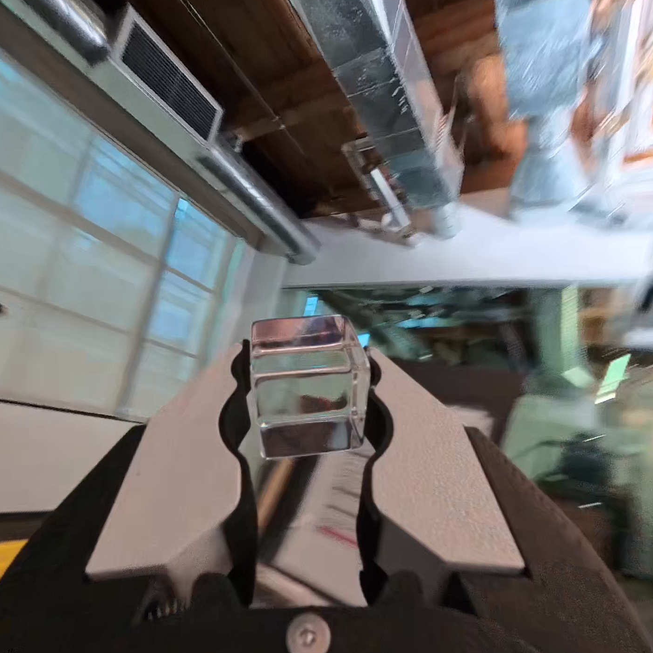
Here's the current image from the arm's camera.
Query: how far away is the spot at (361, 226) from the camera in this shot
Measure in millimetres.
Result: 3692 mm
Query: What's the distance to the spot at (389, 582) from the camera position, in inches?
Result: 2.2 in
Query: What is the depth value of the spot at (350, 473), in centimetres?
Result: 51.9 cm
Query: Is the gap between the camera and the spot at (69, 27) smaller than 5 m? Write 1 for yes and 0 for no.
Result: 1
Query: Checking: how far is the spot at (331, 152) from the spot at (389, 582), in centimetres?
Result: 384.7 cm
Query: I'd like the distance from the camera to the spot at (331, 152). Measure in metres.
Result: 3.578 m
